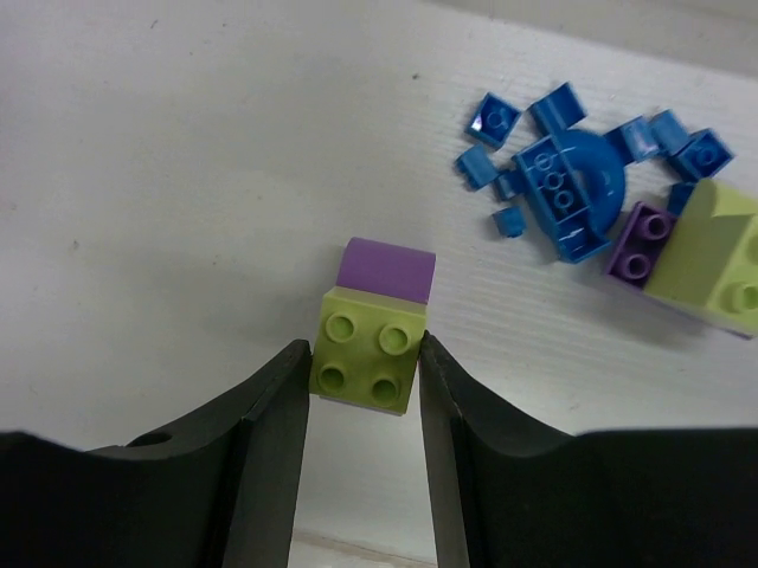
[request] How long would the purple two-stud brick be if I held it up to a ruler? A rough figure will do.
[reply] Around 3cm, longest side.
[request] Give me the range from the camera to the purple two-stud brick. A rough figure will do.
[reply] About 18cm.
